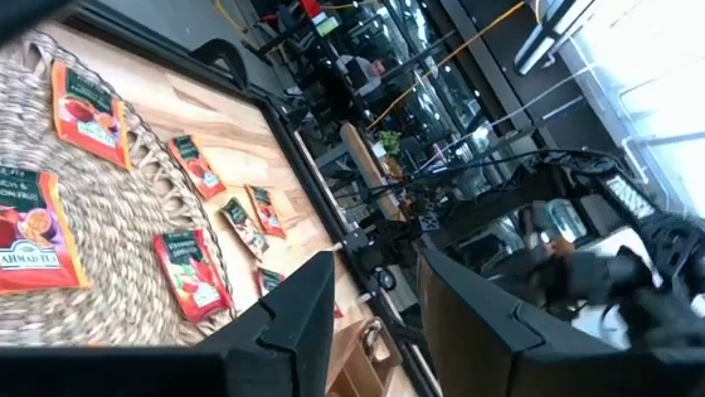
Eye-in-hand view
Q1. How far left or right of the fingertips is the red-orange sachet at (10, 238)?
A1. Left: 18.2 centimetres

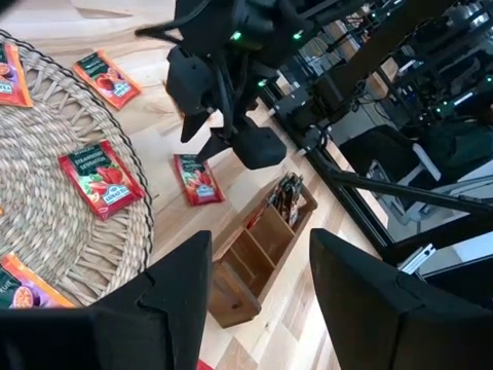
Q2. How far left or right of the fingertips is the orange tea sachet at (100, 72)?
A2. Left: 18.2 centimetres

